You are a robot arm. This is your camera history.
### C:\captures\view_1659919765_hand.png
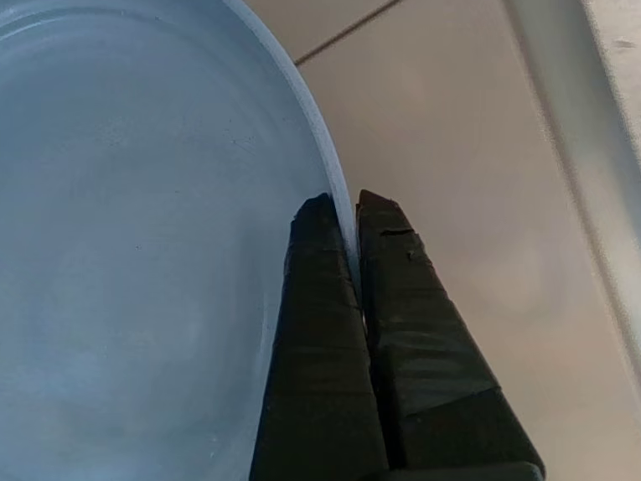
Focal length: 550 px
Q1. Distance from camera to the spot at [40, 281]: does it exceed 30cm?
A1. No.

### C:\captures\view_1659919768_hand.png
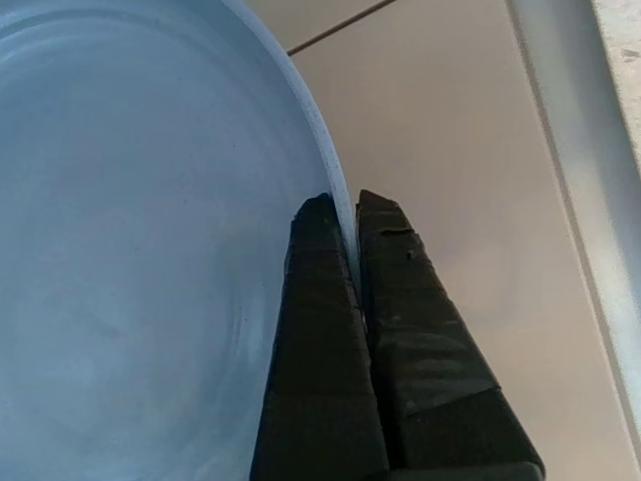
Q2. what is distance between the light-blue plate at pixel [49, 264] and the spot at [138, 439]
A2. I get 7.7cm.

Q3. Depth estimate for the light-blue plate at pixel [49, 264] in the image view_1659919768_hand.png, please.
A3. 21.4cm from the camera.

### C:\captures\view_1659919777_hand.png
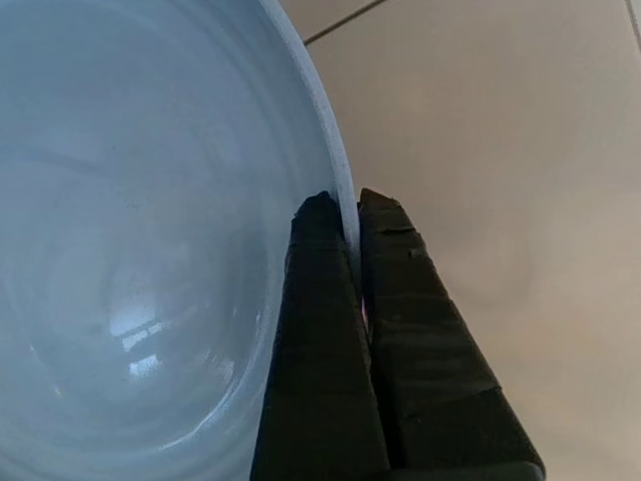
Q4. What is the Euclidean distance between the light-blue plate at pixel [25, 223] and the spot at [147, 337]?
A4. Roughly 6.7cm.

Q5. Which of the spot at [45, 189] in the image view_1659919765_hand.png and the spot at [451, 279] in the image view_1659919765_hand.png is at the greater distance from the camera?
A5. Farther: the spot at [451, 279] in the image view_1659919765_hand.png

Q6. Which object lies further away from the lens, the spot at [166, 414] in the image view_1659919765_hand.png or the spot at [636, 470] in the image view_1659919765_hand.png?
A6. That's the spot at [636, 470] in the image view_1659919765_hand.png.

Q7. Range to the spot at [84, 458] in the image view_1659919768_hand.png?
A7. Maybe 20.4cm.

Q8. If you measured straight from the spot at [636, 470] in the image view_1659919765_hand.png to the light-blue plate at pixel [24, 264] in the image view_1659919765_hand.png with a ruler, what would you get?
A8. roughly 30.9cm

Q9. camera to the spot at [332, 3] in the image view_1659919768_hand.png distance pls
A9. 31.2cm, roughly.

